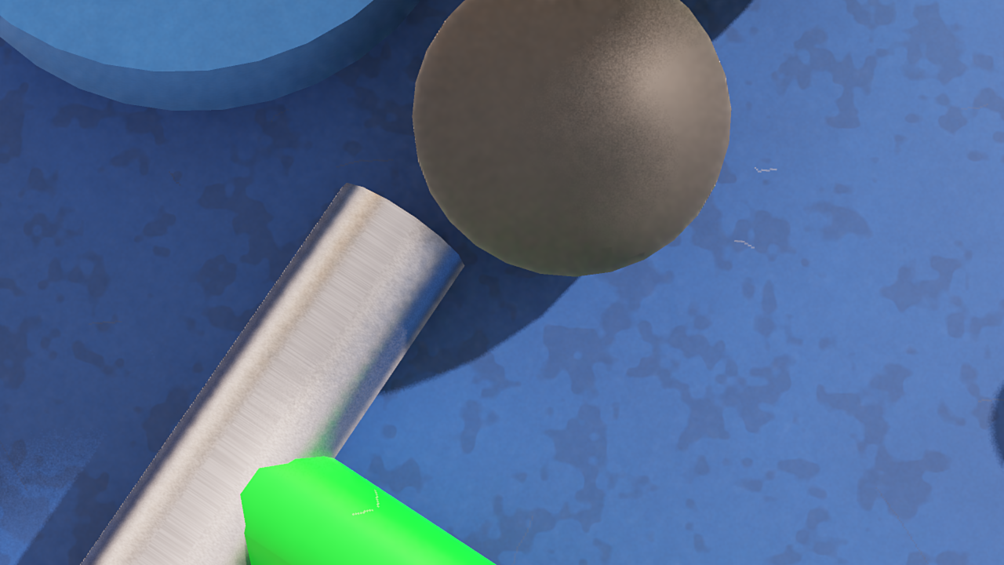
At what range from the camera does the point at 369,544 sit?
0.388 m

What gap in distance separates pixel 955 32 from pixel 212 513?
0.171m

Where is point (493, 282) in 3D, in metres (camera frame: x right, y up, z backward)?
(-0.002, 0.000, -0.424)

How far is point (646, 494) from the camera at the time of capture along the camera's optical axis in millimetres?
416

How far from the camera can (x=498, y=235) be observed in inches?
15.30

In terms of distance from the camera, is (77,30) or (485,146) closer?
(485,146)

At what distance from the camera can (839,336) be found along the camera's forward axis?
0.423 m

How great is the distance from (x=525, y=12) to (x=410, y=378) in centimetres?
7.8

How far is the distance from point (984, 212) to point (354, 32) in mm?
124

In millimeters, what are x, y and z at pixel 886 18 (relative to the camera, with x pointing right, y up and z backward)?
(75, 51, -437)

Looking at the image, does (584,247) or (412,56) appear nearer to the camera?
(584,247)

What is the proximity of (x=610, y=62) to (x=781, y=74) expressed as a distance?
6.9 centimetres

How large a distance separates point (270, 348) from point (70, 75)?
7.1cm

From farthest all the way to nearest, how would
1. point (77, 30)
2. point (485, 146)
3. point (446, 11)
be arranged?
point (446, 11) > point (77, 30) > point (485, 146)

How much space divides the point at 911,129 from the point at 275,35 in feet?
0.403

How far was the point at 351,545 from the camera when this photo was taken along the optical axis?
0.388 meters

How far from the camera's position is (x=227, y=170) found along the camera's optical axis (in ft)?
1.407

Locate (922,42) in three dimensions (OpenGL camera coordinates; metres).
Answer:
(0.081, 0.046, -0.436)

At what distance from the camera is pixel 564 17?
1.241 feet

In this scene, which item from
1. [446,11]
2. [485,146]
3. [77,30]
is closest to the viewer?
[485,146]

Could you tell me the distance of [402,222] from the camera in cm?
40.0

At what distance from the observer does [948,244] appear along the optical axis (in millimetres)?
427

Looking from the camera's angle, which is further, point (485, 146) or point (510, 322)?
point (510, 322)
